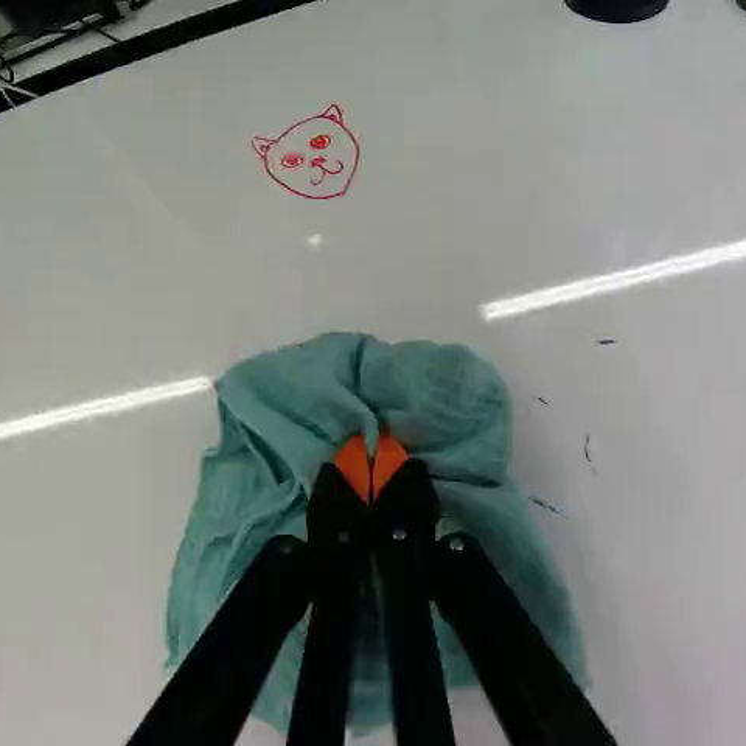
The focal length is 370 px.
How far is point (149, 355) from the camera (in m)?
0.256
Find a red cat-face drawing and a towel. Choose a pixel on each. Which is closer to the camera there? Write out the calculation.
Red cat-face drawing: pixel (311, 159), depth ≈ 28.8 cm
Towel: pixel (297, 400), depth ≈ 19.5 cm
Comparison: 19.5 < 28.8
Closer: towel
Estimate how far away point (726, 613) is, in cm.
17.8
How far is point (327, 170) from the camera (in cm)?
28.4
